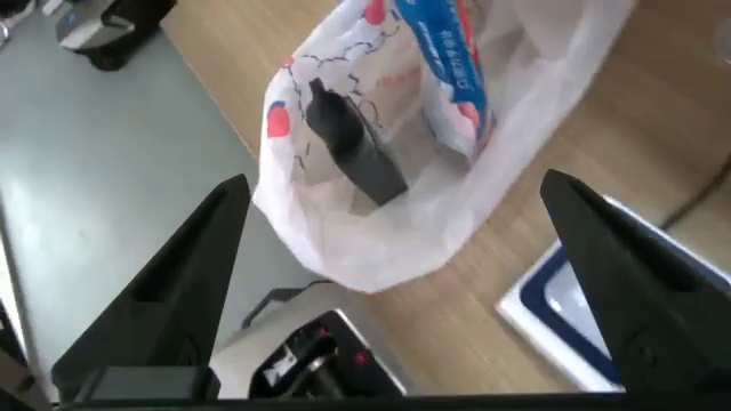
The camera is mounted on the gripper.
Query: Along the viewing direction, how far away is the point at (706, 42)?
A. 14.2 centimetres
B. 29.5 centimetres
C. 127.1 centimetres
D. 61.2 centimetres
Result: B
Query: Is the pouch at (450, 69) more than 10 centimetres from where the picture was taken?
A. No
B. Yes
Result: B
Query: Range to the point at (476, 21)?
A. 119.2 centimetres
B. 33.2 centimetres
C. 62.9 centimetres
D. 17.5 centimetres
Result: B
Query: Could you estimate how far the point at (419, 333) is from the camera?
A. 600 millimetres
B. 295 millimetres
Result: B
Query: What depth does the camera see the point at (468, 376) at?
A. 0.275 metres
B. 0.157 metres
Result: A
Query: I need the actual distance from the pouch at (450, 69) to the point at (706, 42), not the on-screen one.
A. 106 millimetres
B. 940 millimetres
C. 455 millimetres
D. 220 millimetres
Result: D
